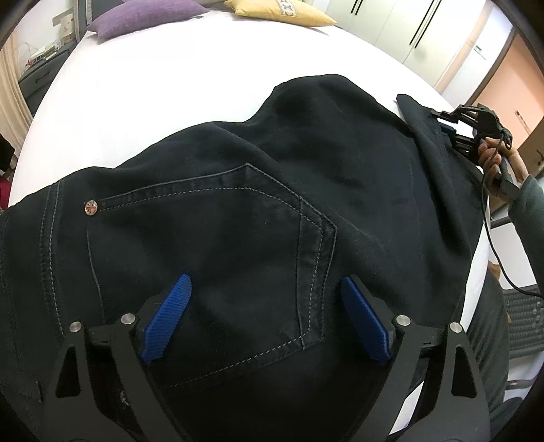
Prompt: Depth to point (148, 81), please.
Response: It's roughly 240 mm from the lens.

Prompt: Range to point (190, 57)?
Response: The depth is 296 mm.

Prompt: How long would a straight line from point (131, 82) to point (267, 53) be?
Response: ~288 mm

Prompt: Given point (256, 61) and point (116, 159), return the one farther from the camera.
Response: point (256, 61)

